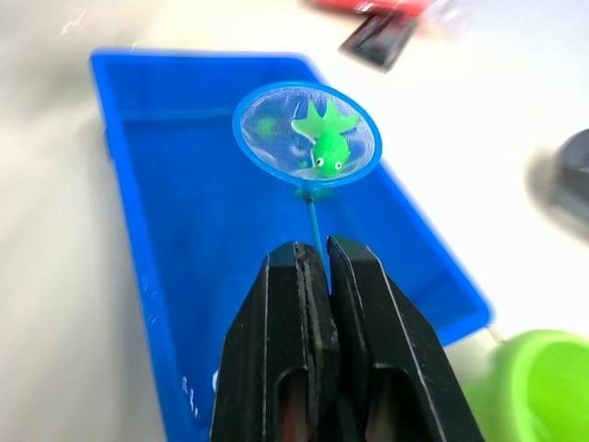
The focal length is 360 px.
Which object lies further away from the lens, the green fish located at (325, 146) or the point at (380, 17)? The point at (380, 17).
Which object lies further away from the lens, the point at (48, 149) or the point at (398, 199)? The point at (48, 149).
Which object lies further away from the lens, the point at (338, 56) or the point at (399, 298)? The point at (338, 56).
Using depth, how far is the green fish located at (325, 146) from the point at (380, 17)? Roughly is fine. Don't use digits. Fifty-nine centimetres.
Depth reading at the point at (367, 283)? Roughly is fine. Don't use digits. Seven centimetres.
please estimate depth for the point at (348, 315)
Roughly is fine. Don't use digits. Seven centimetres.
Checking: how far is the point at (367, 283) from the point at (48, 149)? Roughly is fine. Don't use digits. Thirty-two centimetres.
